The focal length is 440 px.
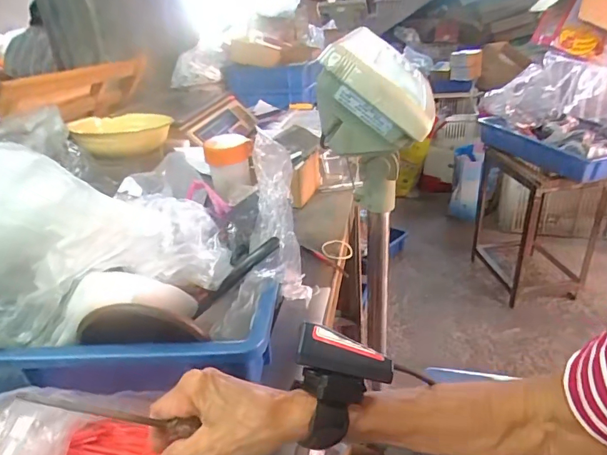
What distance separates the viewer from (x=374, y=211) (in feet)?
2.342

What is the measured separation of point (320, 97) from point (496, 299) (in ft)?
4.021

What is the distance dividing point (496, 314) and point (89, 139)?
1.281 metres

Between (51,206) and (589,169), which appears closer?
(51,206)

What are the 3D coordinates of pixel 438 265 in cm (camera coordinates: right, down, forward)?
(51.7, 14.7, 169.8)

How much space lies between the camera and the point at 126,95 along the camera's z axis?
1.152m

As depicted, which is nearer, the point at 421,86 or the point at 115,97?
the point at 421,86

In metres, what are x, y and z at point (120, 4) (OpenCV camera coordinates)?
(-0.510, -0.623, 1.239)

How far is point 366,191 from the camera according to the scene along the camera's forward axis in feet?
2.291

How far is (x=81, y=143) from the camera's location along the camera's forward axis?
80.5 cm

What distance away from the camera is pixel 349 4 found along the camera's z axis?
2.149 meters

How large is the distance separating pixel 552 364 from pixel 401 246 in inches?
26.54

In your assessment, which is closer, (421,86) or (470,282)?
(421,86)

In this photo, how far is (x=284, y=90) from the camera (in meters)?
1.369

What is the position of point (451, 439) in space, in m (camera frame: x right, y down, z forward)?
(0.108, 0.154, 0.323)

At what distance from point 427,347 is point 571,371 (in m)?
1.102

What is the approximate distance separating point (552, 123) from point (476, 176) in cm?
53.2

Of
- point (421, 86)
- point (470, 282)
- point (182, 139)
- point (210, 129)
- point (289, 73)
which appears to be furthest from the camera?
point (470, 282)

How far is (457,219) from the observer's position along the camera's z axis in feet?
6.444

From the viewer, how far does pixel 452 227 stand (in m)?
1.889

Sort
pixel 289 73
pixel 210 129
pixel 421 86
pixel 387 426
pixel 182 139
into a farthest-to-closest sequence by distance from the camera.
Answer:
pixel 289 73
pixel 210 129
pixel 182 139
pixel 421 86
pixel 387 426

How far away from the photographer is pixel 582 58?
1.605m

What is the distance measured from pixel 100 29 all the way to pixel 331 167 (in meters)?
0.854
